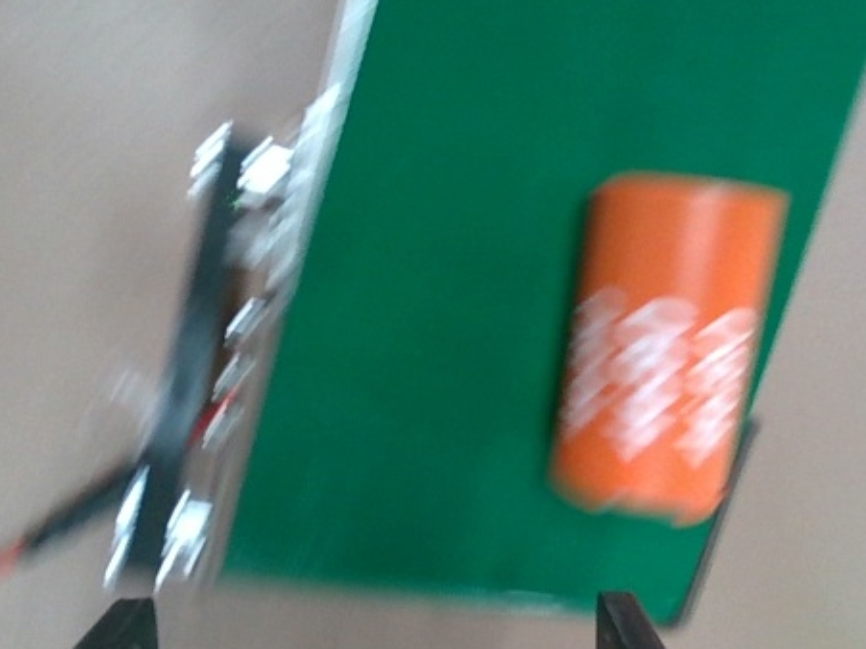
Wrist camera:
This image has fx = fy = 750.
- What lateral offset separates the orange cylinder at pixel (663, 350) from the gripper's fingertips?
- Approximately 7.2 cm to the right.
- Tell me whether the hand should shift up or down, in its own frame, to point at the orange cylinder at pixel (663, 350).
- Move up.
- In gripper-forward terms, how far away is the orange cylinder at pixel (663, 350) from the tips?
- 3.5 cm forward.
